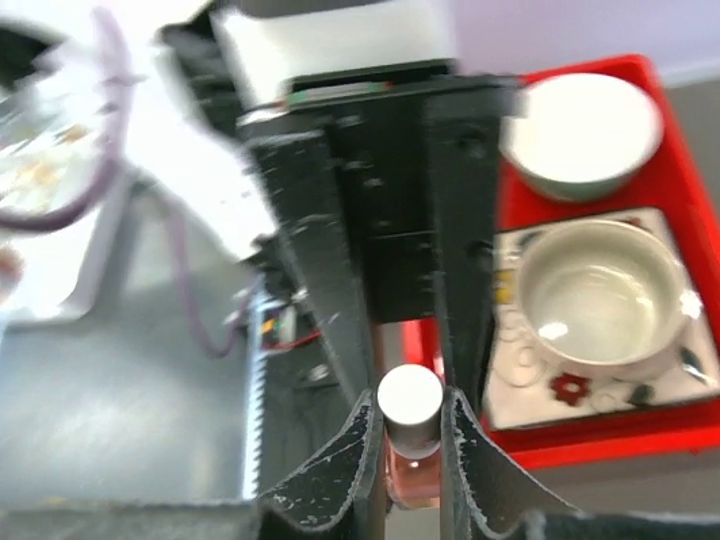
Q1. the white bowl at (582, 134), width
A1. It's about 15.6 centimetres across.

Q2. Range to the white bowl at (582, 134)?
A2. Its depth is about 55.2 centimetres.

